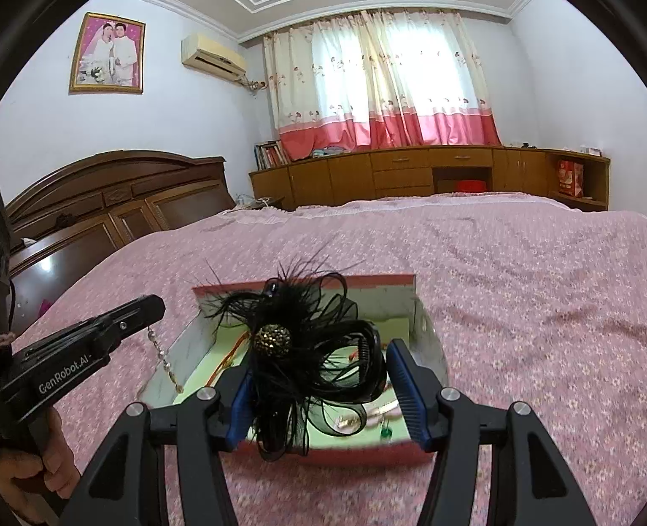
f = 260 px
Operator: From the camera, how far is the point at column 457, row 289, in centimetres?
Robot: About 33.3 centimetres.
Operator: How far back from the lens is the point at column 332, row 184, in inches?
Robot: I'd say 86.6 inches.
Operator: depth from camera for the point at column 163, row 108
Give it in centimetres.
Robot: 123.7 centimetres from the camera.
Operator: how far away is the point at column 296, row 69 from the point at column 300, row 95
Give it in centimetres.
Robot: The distance is about 31.4 centimetres.
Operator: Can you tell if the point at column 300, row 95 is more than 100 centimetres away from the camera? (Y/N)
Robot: Y.
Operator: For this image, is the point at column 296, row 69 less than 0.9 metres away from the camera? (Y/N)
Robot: N.
